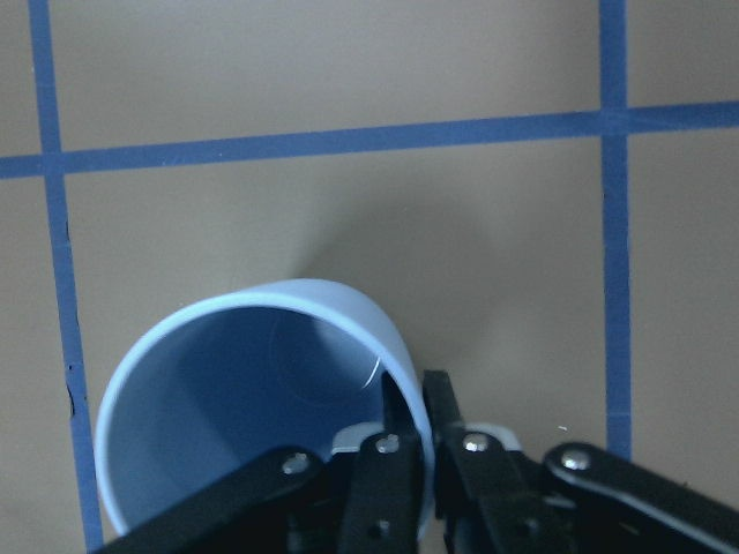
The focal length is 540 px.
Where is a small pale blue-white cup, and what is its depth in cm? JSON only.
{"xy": [255, 369], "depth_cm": 21.7}
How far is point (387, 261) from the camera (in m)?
0.225
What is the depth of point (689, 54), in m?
0.202
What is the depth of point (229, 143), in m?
0.228
